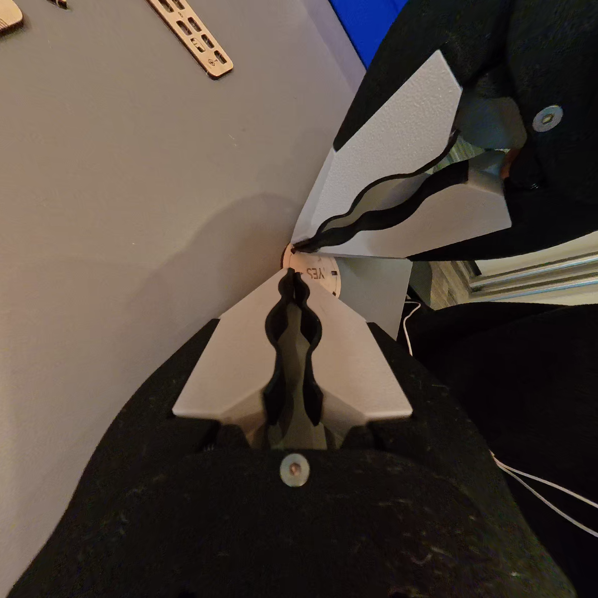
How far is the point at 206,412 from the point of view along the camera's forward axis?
64 millimetres

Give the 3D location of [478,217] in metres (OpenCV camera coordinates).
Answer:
(0.067, -0.030, 0.094)

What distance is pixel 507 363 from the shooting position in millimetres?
198

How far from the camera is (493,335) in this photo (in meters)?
0.22

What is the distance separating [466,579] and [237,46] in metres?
0.26

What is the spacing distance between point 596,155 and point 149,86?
17.6 cm

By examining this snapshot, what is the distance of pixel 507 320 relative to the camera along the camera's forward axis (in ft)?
0.77

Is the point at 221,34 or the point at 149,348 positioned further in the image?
the point at 221,34

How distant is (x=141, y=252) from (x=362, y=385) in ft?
0.33

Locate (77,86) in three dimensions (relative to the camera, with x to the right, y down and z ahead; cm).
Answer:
(-9.1, -8.7, 10.3)

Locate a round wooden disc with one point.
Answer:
[318, 275]

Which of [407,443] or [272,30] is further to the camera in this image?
[272,30]

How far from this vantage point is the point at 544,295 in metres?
2.23

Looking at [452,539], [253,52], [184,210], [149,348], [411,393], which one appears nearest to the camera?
[452,539]

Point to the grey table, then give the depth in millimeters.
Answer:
(129, 194), 108 millimeters

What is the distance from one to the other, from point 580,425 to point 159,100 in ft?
0.99

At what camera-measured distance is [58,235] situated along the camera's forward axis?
9.0cm

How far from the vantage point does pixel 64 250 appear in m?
0.09

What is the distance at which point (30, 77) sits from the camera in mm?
93
